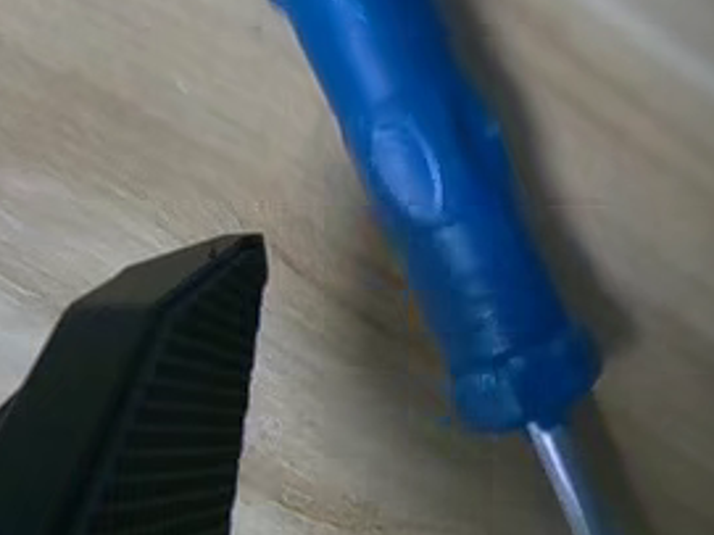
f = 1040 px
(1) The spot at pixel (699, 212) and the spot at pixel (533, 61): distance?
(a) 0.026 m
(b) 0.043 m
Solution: a
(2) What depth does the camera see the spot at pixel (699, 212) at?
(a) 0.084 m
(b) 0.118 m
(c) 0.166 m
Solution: b
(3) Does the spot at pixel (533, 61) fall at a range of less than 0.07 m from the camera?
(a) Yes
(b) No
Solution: b
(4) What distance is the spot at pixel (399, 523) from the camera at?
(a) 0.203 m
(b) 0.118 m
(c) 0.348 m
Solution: b
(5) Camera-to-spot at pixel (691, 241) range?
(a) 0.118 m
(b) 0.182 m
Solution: a
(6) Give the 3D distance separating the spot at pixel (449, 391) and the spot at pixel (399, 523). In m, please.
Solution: 0.015 m
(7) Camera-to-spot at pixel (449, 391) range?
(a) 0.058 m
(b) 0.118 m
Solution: b
